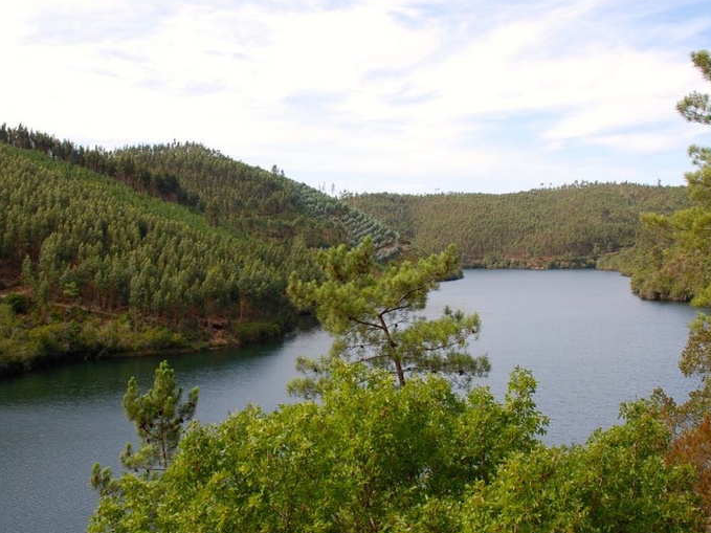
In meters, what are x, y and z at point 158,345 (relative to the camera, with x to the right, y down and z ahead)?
(-17.46, 6.95, 64.38)

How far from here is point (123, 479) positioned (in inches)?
460

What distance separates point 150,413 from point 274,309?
58.9 meters

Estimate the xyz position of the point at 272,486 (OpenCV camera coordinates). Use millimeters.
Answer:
(-1083, 2870, 9554)

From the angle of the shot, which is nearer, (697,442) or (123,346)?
(697,442)

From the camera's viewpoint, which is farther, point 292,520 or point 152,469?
point 152,469

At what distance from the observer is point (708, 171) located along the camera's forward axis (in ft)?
55.0

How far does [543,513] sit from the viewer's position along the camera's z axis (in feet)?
27.2

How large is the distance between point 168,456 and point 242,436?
9.24 m

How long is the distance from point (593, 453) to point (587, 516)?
2.49 ft

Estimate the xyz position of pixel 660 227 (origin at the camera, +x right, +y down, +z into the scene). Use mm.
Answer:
(7726, -986, 18421)

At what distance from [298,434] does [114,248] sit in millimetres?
68156

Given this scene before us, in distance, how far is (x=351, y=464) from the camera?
9686 millimetres

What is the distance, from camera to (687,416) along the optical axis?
72.7ft

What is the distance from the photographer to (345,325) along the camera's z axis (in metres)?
18.9

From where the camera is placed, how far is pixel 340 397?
35.0ft

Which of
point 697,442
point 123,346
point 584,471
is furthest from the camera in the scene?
point 123,346

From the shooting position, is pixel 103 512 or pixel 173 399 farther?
pixel 173 399

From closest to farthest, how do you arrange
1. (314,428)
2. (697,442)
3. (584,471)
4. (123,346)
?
(584,471)
(314,428)
(697,442)
(123,346)

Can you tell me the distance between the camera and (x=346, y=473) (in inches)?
377

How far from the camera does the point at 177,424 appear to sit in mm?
19246

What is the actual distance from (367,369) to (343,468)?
3.41 m

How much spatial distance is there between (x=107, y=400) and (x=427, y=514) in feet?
134
